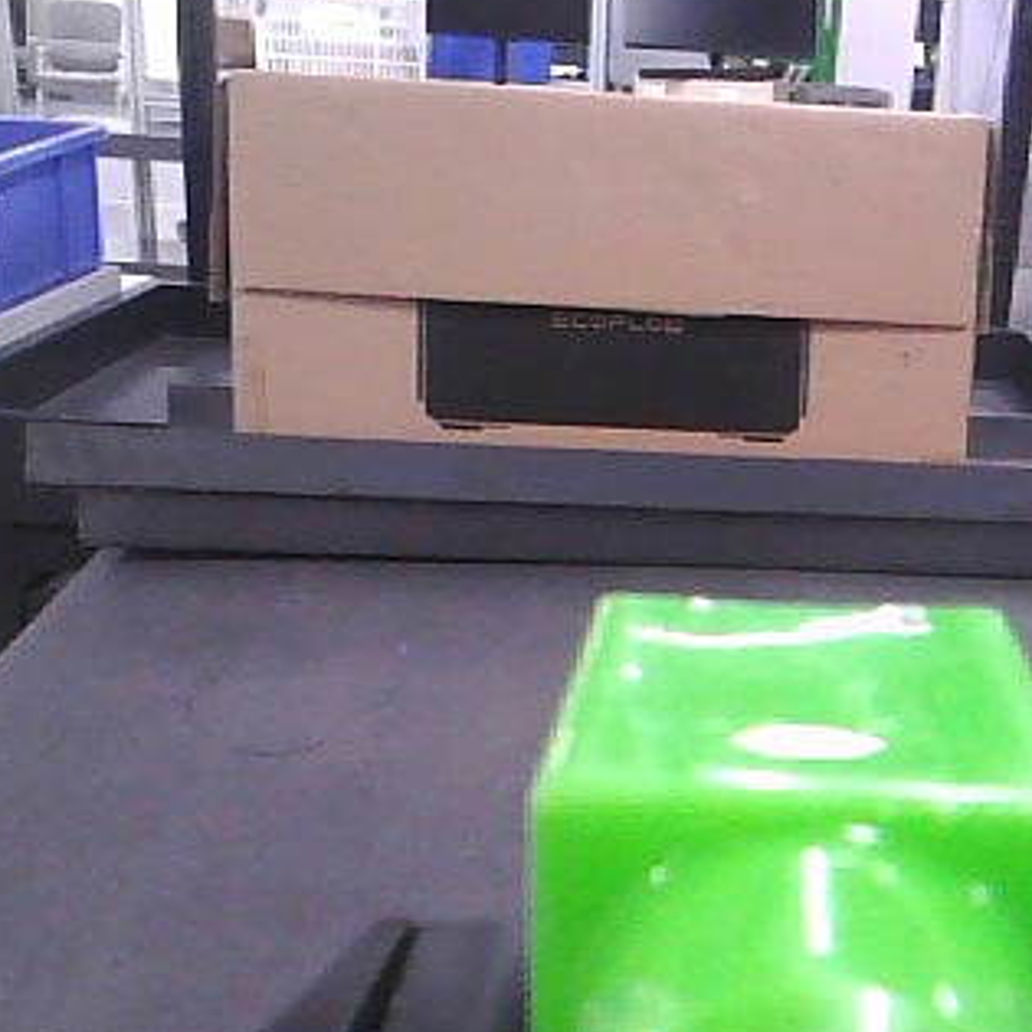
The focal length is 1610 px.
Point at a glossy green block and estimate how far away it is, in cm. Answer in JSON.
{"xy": [817, 830], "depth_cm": 9.0}
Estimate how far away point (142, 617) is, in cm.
91.3
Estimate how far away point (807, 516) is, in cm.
101.6
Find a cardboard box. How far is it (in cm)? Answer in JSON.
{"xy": [466, 263], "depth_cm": 96.8}
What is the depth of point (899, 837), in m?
0.090
